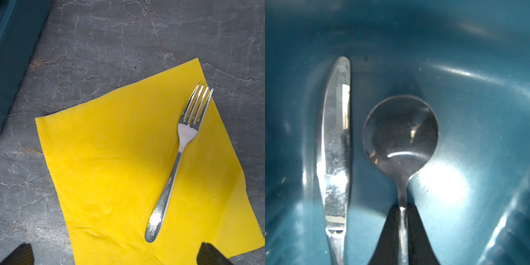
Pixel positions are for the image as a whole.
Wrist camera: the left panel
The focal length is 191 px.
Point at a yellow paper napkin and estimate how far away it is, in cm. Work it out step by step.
Pixel: (114, 173)
Opposite edges: (62, 211), (234, 152)
Span in pixels = √((234 - 62)² + (211 - 152)²) = 182 px
Real span ≈ 19.7 cm
Depth = focal length · real span / span in pixels = 191 · 19.7 / 182 = 20.7 cm
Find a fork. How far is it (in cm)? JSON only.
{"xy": [179, 163], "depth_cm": 20.6}
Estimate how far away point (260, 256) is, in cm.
19.6
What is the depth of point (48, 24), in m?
0.236
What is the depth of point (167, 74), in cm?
21.6
